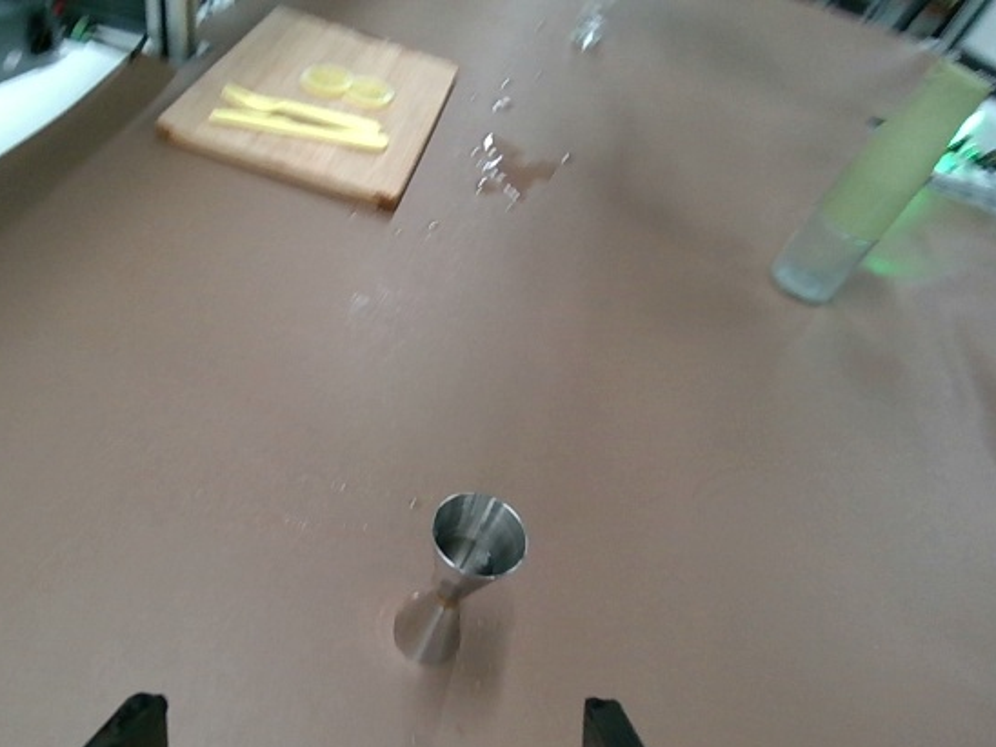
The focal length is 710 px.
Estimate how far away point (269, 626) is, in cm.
40.7
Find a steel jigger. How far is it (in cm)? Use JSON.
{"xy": [462, 580], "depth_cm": 33.4}
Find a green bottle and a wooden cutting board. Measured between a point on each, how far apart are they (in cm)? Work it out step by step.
Green bottle: pixel (880, 180), depth ≈ 64.6 cm
Wooden cutting board: pixel (380, 155), depth ≈ 70.7 cm
Offset across the image ≈ 46.8 cm
Depth offset = 70.7 - 64.6 = 6.1 cm
Straight-line distance = √(offset across the image² + depth offset²) = √(46.8² + 6.1²) = 47.2 cm
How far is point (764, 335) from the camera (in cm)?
69.7
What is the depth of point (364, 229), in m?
0.657
